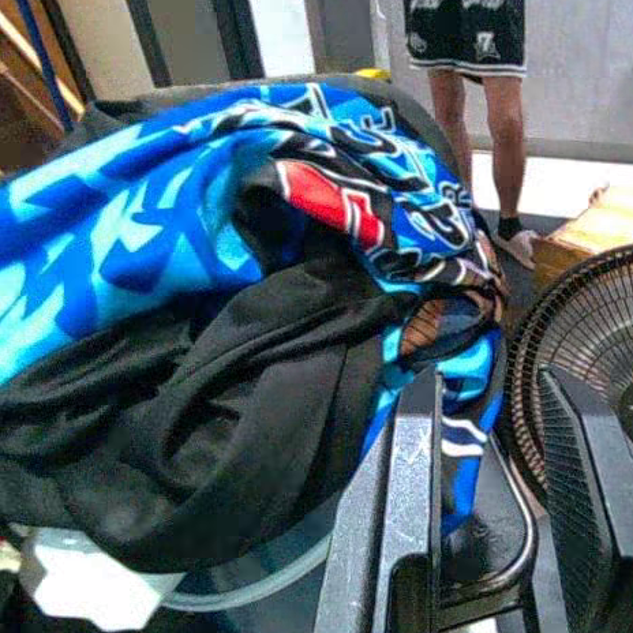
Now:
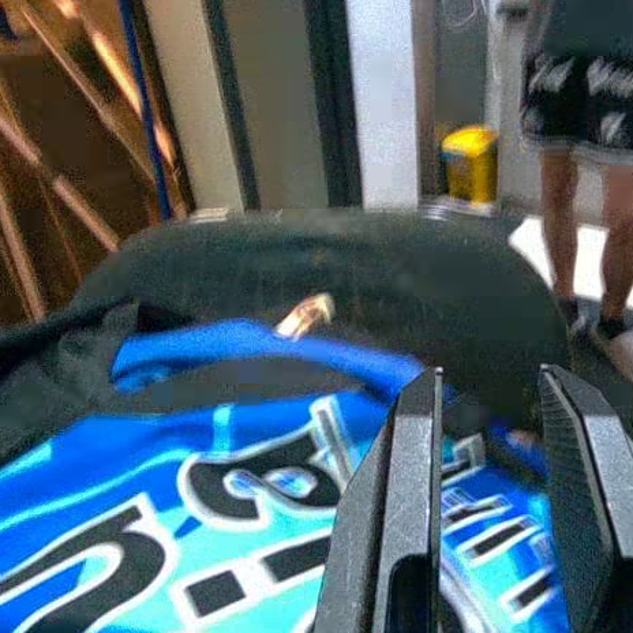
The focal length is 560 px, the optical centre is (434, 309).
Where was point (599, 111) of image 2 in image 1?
[475, 26]
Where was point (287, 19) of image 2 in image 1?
out of view
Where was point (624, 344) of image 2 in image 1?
[522, 241]
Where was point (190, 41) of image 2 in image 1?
out of view
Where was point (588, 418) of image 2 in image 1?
on the gripper
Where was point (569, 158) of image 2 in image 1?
[455, 74]
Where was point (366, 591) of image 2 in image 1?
on the gripper
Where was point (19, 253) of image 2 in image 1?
out of view
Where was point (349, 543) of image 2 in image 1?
on the gripper
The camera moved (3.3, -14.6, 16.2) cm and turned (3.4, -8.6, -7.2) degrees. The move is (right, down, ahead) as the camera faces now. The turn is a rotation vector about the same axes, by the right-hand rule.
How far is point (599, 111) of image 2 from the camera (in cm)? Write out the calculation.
Match in image 1: (475, 26)
Lens distortion: small
Corrected for the turn = (475, 26) rotated by (-3.4, 8.6, 7.2) degrees = (592, 72)
Parallax in y = 72 − 111 = -39 px
Pixels from centre = 72 − 309 = -237 px
Depth = (focal length × move down − pixels from centre × move ahead) / parallax = (560 × (-14.6) − (-237) × 16.2) / (-39) = (-8176 − (-3839.4)) / (-39) = -4336.6 / (-39) = 111.2 cm
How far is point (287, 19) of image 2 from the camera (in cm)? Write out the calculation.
Match in image 1: out of view, so can't triangulate
Estimated depth ≈ 86.3 cm
